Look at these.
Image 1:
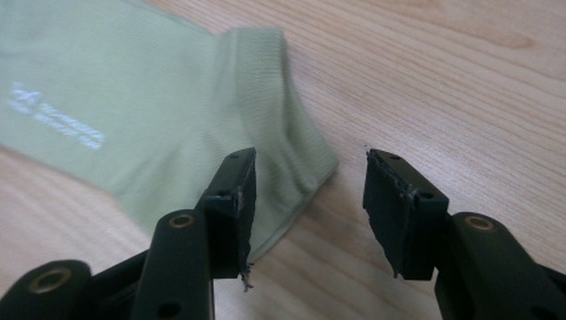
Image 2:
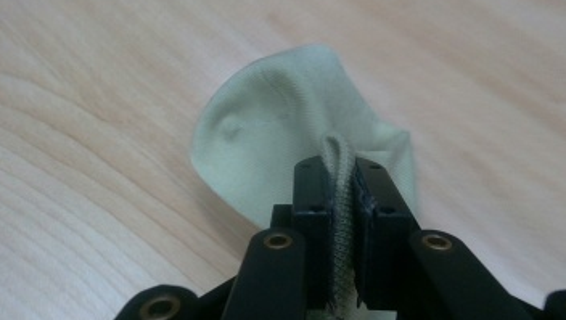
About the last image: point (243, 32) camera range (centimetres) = 17.5
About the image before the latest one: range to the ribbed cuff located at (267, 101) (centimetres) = 12.4
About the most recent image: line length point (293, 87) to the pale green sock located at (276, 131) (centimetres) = 1.3
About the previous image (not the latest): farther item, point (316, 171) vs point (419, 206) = point (316, 171)
